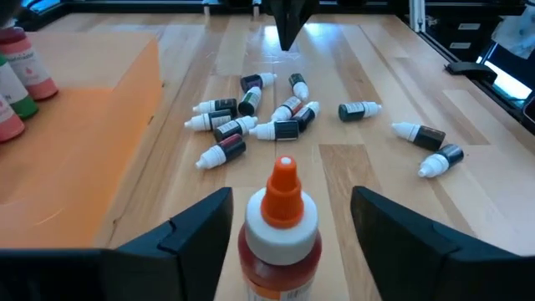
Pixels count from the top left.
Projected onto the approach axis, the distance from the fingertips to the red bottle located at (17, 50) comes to 20.7 centimetres.
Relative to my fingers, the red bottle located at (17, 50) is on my left.
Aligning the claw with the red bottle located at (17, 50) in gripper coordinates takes 27.7 centimetres to the left and 6.0 centimetres up.
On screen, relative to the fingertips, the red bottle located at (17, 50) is higher.
